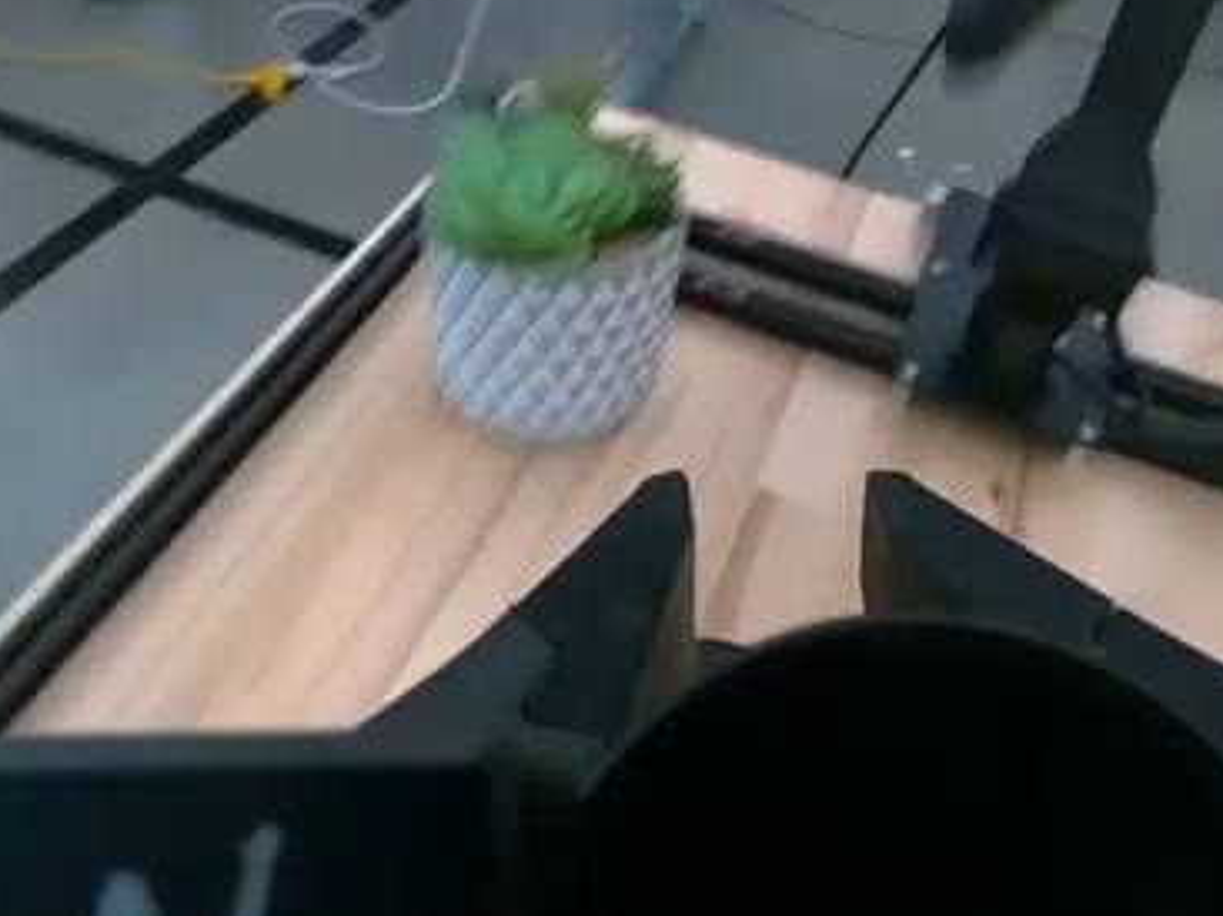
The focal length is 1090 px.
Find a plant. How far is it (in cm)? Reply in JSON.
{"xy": [549, 188], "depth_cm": 50.2}
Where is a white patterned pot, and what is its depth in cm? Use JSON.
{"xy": [556, 332], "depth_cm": 52.9}
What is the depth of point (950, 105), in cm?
263.0
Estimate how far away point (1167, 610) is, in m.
0.571
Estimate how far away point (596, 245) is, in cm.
51.4
